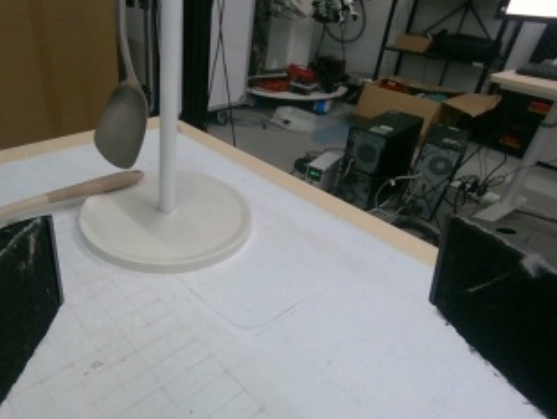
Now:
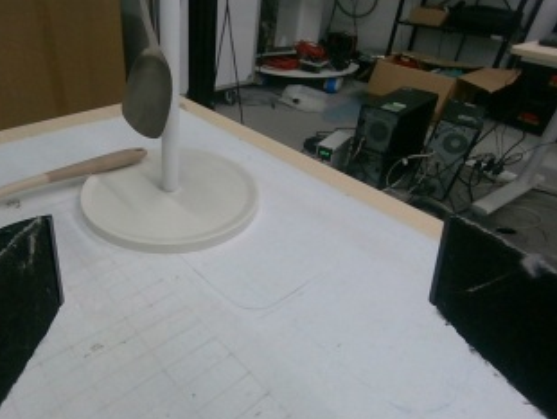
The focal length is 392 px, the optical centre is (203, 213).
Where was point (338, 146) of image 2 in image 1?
[328, 167]
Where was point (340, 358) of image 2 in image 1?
[331, 375]
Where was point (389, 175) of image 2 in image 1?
[377, 195]
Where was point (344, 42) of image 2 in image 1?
[332, 66]
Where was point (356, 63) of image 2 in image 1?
[345, 87]
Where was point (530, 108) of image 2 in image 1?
[511, 132]
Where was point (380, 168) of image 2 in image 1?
[368, 188]
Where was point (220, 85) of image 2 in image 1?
[213, 105]
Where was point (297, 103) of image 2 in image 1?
[288, 124]
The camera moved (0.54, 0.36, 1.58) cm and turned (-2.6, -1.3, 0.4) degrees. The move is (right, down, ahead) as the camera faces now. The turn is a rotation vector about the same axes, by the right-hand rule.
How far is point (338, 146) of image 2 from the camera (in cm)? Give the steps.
Same point in image 1: (328, 167)
Lens distortion: small
Without the rotation = (328, 167) rotated by (2.6, 1.3, -0.4) degrees = (338, 148)
Shift in y = 148 - 146 = 2 px, too small to triangulate
Estimated depth: about 173.2 cm
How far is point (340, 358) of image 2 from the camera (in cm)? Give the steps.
Same point in image 1: (331, 375)
Lens distortion: small
Without the rotation = (331, 375) rotated by (2.6, 1.3, -0.4) degrees = (340, 355)
Shift in y = 355 - 358 = -3 px, too small to triangulate
Estimated depth: about 29.2 cm
